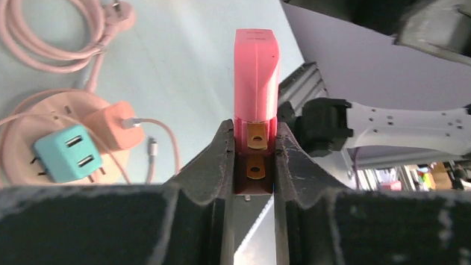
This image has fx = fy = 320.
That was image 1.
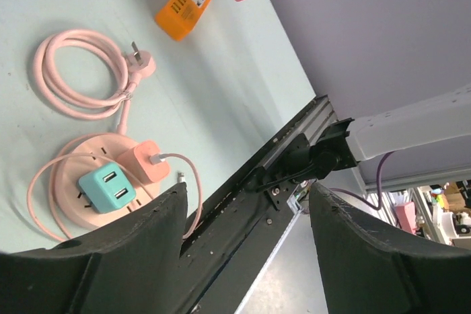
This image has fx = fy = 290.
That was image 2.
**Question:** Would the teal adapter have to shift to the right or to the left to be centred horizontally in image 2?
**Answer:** right

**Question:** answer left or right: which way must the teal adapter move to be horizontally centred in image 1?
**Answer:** right

